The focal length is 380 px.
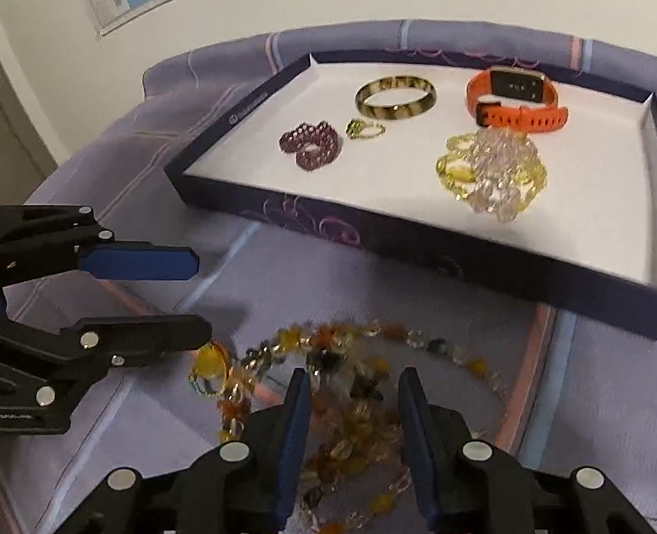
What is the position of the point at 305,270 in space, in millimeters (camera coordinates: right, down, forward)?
(-11, 1, 188)

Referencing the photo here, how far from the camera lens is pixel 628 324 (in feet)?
0.380

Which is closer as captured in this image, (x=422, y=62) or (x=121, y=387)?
(x=121, y=387)

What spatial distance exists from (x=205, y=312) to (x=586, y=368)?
0.177 meters

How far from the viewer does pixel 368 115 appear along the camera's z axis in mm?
261

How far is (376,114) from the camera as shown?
0.255 metres

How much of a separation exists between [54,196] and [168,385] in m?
0.358

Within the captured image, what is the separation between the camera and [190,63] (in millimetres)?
492

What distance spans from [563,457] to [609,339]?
0.054 m

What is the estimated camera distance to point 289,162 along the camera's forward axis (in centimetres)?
25.2

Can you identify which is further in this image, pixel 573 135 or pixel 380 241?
pixel 573 135

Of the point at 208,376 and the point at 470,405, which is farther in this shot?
the point at 208,376

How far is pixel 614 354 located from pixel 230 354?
0.166 metres

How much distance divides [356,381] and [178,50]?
612 mm

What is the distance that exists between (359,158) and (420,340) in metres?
0.132

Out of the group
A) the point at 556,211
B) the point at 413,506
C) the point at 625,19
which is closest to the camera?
the point at 413,506

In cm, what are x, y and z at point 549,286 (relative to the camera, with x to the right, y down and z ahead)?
(8.6, 0.7, 13.0)

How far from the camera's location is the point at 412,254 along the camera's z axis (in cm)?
16.5

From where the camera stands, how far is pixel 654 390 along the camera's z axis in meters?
0.100

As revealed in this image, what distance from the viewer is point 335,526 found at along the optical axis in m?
0.105

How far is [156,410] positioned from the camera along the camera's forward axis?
15.5cm

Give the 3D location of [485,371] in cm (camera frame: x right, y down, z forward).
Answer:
(5.9, 3.9, 13.0)

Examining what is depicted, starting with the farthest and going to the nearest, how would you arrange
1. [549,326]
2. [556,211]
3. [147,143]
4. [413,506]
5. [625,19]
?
[147,143]
[625,19]
[556,211]
[549,326]
[413,506]
